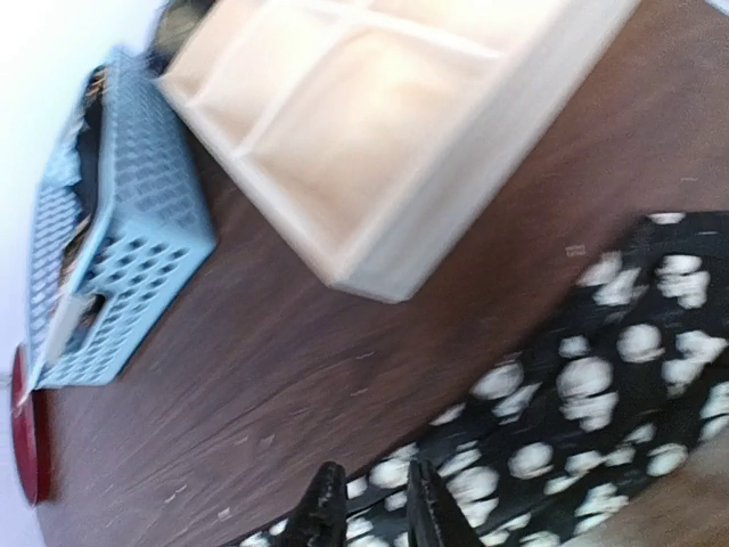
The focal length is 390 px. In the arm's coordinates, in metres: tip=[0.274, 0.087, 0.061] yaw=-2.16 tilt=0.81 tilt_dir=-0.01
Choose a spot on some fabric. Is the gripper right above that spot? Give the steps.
Fabric: pixel (604, 405)
Going straight down, the gripper lands at: (445, 441)
Error right in the picture ≈ 0.059 m
Error up in the picture ≈ 0.012 m
Picture right, in the arm's axes = (cos(yaw), sin(yaw)) = (cos(-2.16), sin(-2.16)) = (-0.556, -0.831)
Picture up, in the arm's axes = (-sin(yaw), cos(yaw)) = (0.831, -0.556)
Move = error right × picture right + error up × picture up = 0.059 × (-0.556, -0.831) + 0.012 × (0.831, -0.556) = (-0.023, -0.056) m
Goal = tip + move = (0.274, 0.087) + (-0.023, -0.056) = (0.251, 0.031) m
Length of the move = √((-0.023)² + (-0.056)²) = 0.061 m
Lined up (within 0.02 m)? 0.061 ≥ 0.02, so no
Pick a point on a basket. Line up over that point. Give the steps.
Basket: pixel (150, 236)
Going straight down, the gripper lands at: (445, 441)
Error right in the picture ≈ -0.149 m
Error up in the picture ≈ 0.100 m
Picture right, in the arm's axes = (cos(yaw), sin(yaw)) = (cos(-2.16), sin(-2.16)) = (-0.556, -0.831)
Picture up, in the arm's axes = (-sin(yaw), cos(yaw)) = (0.831, -0.556)
Move = error right × picture right + error up × picture up = -0.149 × (-0.556, -0.831) + 0.100 × (0.831, -0.556) = (0.166, 0.068) m
Goal = tip + move = (0.274, 0.087) + (0.166, 0.068) = (0.440, 0.155) m
Length of the move = √(0.166² + 0.068²) = 0.179 m
Lined up before moving (within 0.02 m)? 0.179 ≥ 0.02, so no
